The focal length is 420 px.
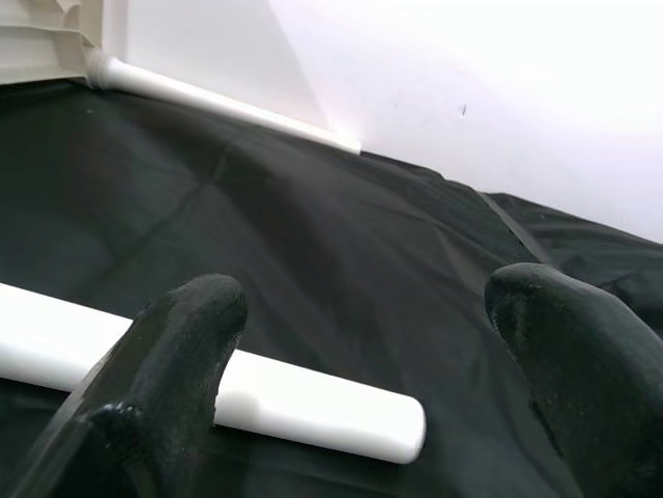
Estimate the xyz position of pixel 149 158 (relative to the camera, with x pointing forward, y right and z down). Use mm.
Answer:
(360, -154, -74)

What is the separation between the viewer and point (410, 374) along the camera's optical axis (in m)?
0.19

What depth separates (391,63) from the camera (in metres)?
0.60

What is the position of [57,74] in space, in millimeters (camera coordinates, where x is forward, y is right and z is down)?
(500, -324, -203)

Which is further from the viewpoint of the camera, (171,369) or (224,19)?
(224,19)

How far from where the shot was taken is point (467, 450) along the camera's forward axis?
0.511 ft

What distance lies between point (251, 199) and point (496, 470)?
9.66 inches

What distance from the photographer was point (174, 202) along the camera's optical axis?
28.9cm

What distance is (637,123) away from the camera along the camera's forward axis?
0.60 m

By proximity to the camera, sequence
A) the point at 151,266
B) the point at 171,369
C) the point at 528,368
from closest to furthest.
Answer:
1. the point at 171,369
2. the point at 528,368
3. the point at 151,266

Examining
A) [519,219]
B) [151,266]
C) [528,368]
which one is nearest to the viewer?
[528,368]

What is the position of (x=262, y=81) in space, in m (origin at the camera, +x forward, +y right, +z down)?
(0.618, -0.097, -0.240)

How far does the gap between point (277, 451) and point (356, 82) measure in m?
0.57

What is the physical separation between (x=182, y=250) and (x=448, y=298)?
0.16 m

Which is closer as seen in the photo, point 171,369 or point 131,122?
point 171,369

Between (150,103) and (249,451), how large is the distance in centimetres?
53.0

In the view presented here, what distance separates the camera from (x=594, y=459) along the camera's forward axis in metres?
0.07

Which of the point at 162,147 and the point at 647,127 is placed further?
the point at 647,127

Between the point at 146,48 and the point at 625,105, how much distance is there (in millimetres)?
698

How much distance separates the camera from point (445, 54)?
591mm

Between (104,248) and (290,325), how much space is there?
107 millimetres

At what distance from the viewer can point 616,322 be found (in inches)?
2.64

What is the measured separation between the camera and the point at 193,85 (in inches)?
24.62
